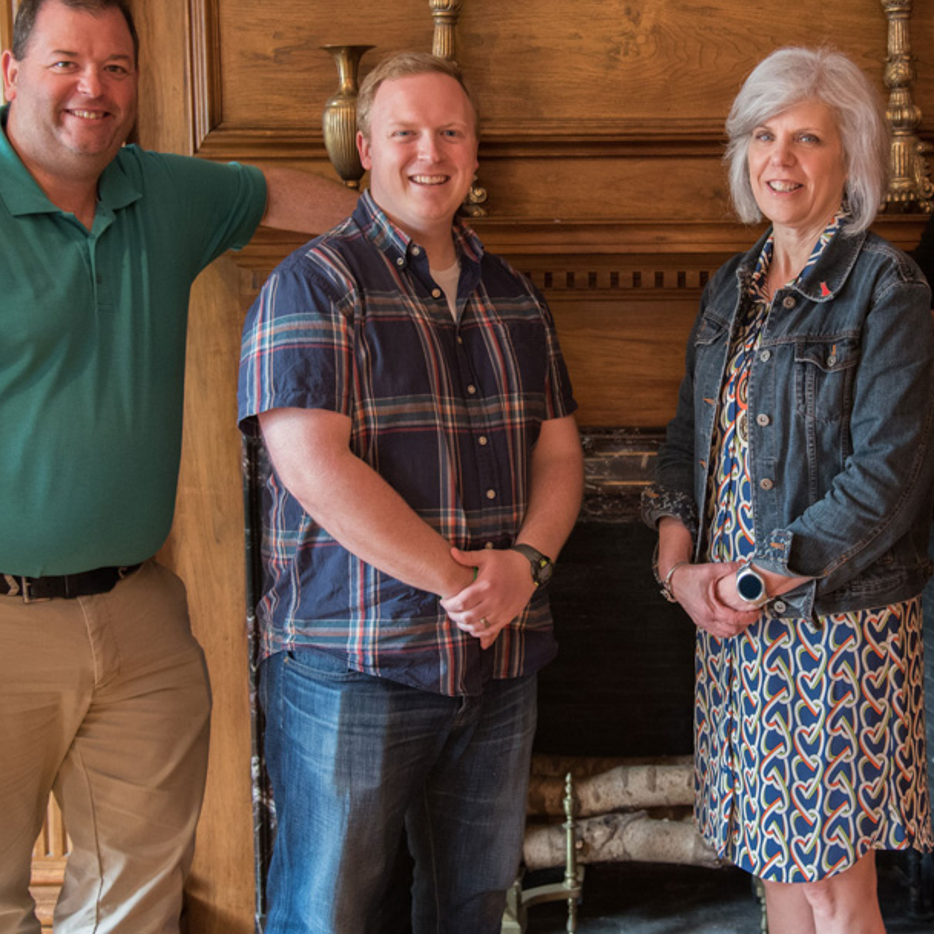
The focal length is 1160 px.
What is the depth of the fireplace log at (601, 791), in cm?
249.0
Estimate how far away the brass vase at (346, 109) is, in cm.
212.7
